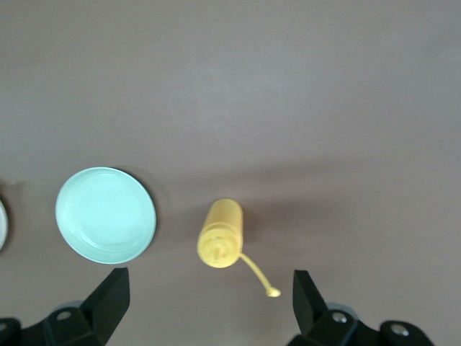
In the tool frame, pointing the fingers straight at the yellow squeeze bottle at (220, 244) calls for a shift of 0.004 metres left and 0.064 metres down.
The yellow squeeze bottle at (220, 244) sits 0.228 metres from the gripper's fingertips.
